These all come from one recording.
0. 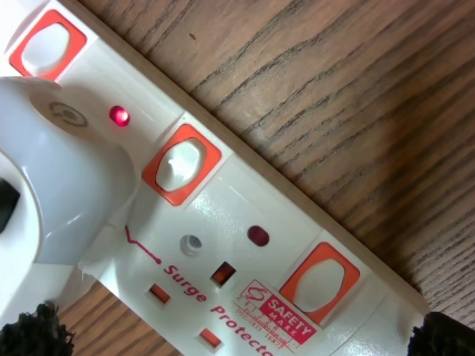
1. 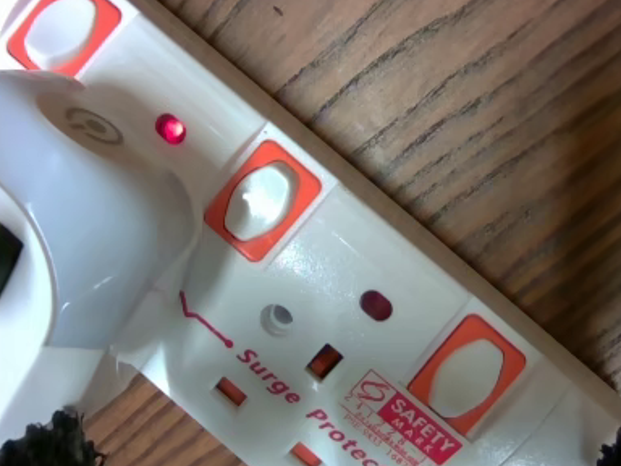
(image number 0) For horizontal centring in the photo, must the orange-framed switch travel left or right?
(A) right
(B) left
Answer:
B
